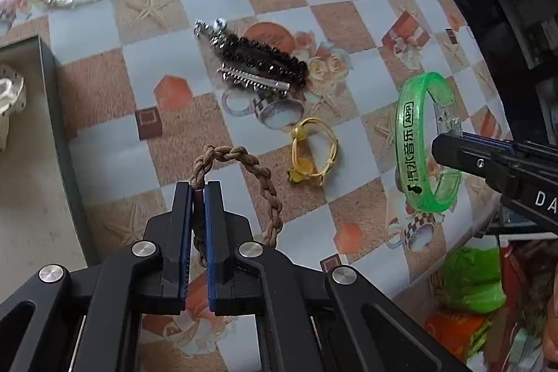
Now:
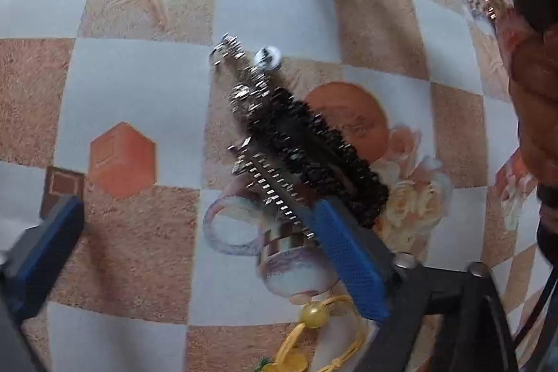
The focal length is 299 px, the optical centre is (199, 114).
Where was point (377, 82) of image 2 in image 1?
[277, 17]
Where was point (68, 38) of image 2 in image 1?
[117, 48]
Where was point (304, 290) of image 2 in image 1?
[287, 123]
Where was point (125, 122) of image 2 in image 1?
[166, 75]
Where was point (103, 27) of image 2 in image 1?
[134, 37]
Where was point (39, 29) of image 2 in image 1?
[96, 49]
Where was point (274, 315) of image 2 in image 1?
[279, 143]
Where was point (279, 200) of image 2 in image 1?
[251, 83]
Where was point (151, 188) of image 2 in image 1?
[191, 99]
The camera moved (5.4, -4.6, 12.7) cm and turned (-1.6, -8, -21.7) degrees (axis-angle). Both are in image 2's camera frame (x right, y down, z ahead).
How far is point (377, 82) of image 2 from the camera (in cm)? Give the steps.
Same point in image 1: (277, 17)
Lens distortion: too large to triangulate
Estimated depth ≈ 13.7 cm
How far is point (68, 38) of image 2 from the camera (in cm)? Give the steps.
Same point in image 1: (117, 48)
Lens distortion: too large to triangulate
Estimated depth ≈ 13.4 cm
